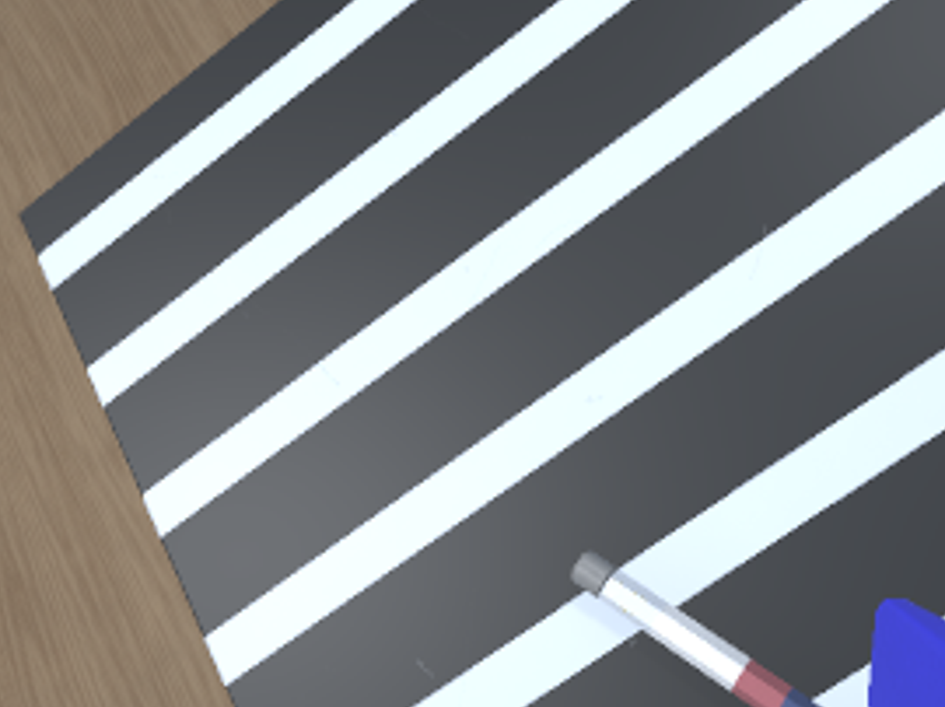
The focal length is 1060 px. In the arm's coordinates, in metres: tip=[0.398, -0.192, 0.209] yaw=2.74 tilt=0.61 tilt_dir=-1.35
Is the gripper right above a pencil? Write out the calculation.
Pencil: at (733, 670)
Going straight down, the gripper lands at: (697, 605)
Offset right in the picture: about 0.010 m
Offset up in the picture: about -0.018 m
Picture right, in the arm's axes = (cos(yaw), sin(yaw)) = (cos(2.74), sin(2.74)) = (-0.920, 0.391)
Picture up, in the arm's axes = (-sin(yaw), cos(yaw)) = (-0.391, -0.920)
Move = offset right * picture right + offset up * picture up = 0.010 * (-0.920, 0.391) + (-0.018) * (-0.391, -0.920) = (-0.002, 0.020) m
Target = tip + move = (0.398, -0.192) + (-0.002, 0.020) = (0.396, -0.172) m
Length of the move = sqrt((-0.002)^2 + 0.020^2) = 0.02010 m
Lined up (within 0.02 m)? 0.02010 >= 0.02, so no
